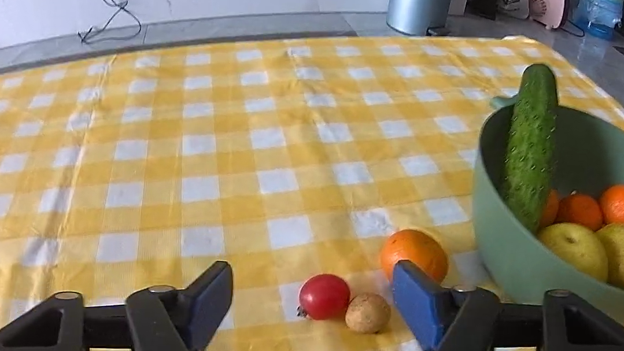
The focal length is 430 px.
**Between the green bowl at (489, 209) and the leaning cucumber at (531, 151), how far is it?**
Approximately 5.6 cm.

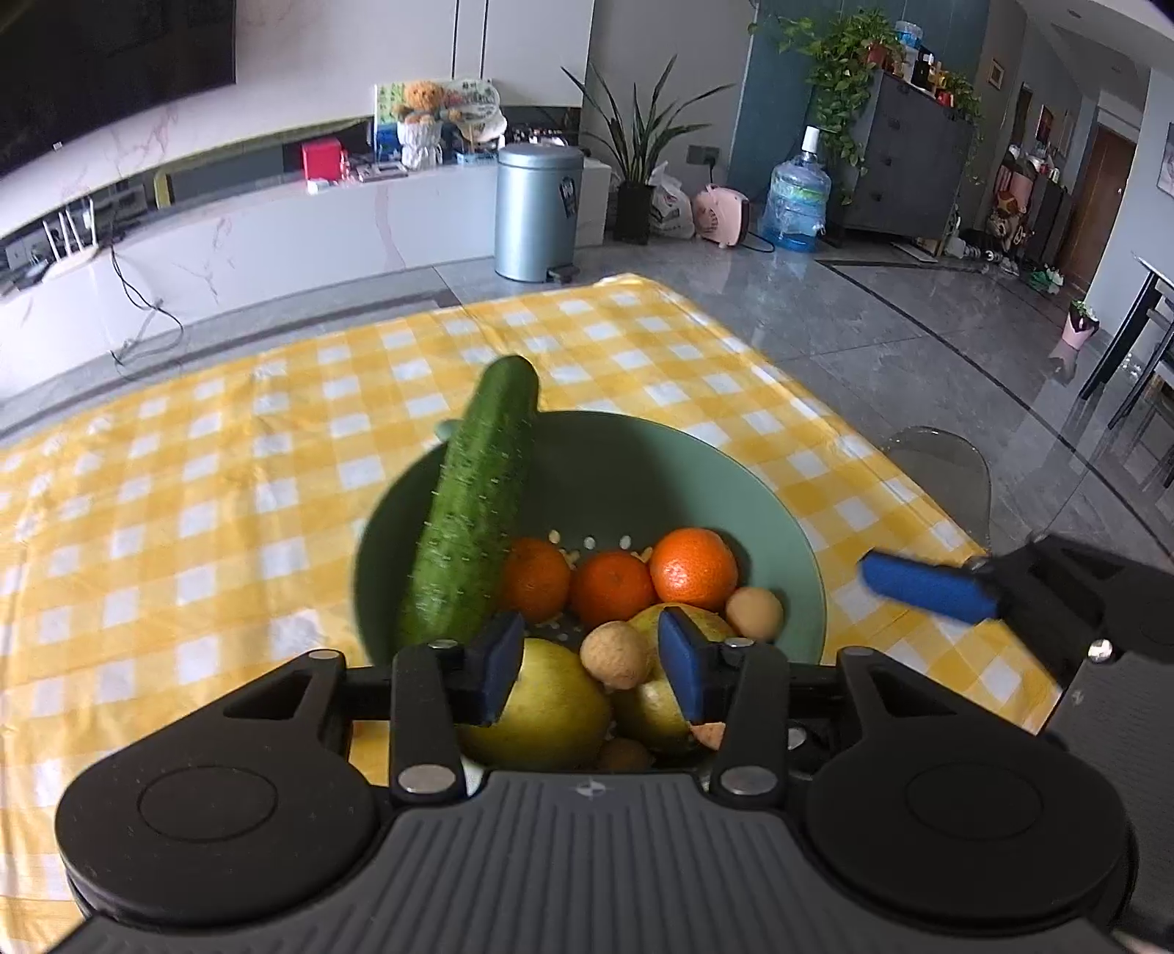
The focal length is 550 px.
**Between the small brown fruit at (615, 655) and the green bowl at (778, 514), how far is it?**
Approximately 10.8 cm.

